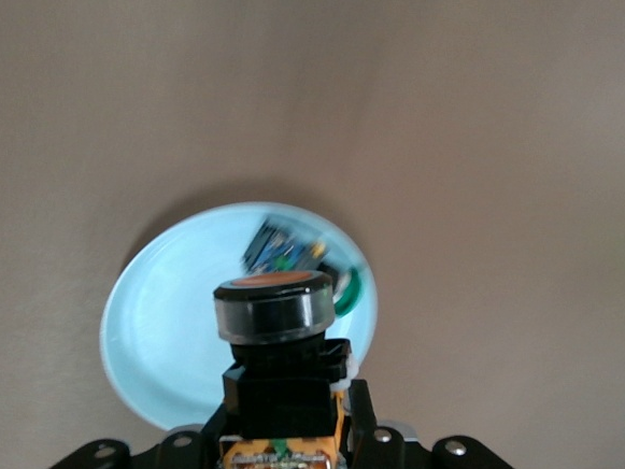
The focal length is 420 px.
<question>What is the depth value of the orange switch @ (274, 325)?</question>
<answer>Around 11.6 centimeters.</answer>
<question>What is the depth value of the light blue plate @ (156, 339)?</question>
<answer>Around 29.1 centimeters.</answer>
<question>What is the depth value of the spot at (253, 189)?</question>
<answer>Around 27.5 centimeters.</answer>
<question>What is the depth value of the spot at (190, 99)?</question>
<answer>Around 24.8 centimeters.</answer>
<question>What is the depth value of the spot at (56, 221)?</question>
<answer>Around 25.0 centimeters.</answer>
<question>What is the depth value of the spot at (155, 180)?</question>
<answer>Around 25.7 centimeters.</answer>
